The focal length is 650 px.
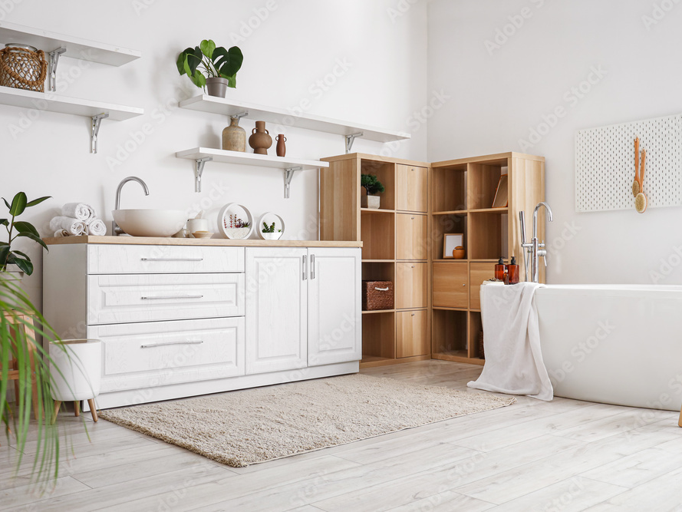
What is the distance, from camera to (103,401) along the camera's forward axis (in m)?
3.15

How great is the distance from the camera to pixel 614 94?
14.5 feet

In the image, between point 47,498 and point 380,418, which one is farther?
point 380,418

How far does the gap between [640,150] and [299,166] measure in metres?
2.29

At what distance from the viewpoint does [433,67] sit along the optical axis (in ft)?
18.3

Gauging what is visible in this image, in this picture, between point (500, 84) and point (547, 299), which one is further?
point (500, 84)

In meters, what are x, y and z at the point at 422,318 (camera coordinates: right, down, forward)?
(0.62, 0.48, 4.91)

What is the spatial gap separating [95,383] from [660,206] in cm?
351

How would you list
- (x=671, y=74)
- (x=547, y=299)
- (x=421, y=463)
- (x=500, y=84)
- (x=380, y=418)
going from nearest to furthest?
(x=421, y=463) → (x=380, y=418) → (x=547, y=299) → (x=671, y=74) → (x=500, y=84)

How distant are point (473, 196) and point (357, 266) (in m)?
1.09

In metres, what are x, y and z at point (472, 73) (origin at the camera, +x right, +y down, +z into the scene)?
(1.08, -1.50, 5.27)

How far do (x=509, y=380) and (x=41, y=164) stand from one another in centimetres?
280

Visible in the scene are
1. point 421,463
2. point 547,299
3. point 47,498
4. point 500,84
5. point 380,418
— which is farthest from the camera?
point 500,84

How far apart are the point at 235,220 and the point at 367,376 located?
130 centimetres

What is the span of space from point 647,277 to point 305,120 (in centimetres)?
252

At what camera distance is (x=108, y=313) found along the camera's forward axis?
10.3 ft

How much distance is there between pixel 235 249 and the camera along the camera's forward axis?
11.9 feet

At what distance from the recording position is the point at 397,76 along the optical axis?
5395 millimetres

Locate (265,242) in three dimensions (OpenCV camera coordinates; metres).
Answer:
(-0.44, -0.08, 3.73)

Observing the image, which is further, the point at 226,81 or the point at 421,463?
the point at 226,81

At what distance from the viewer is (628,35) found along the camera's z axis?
4334 mm

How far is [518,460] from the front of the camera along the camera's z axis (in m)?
2.30

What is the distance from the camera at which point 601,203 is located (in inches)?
175
